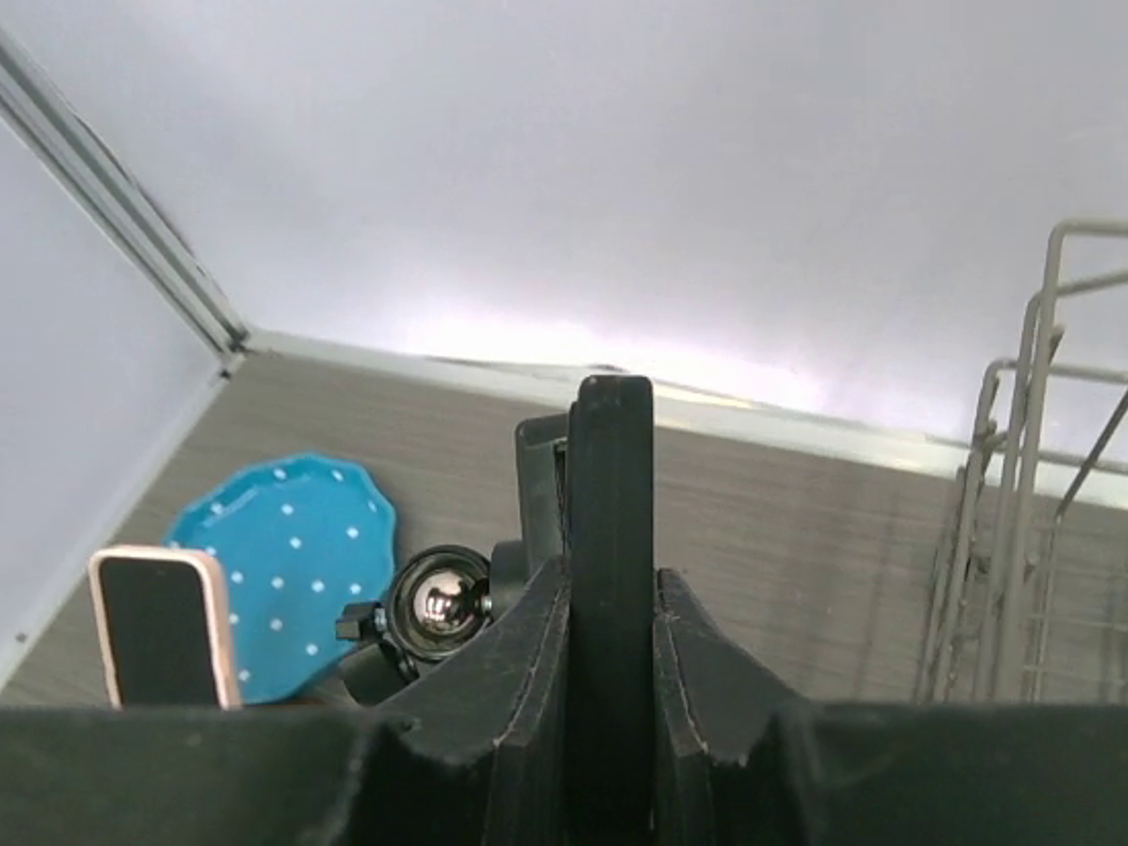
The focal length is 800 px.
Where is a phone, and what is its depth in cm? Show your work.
Position in the image: (611, 531)
Opposite edges: (572, 615), (652, 615)
Size in pixels = 652 - 572 = 80 px
Physical size ≈ 1.1 cm
Depth = focal length × physical size / size in pixels = 800 × 1.1 / 80 = 11.0 cm
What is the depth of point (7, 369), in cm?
59.6
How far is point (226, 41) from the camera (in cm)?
48.3
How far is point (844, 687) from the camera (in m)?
0.461
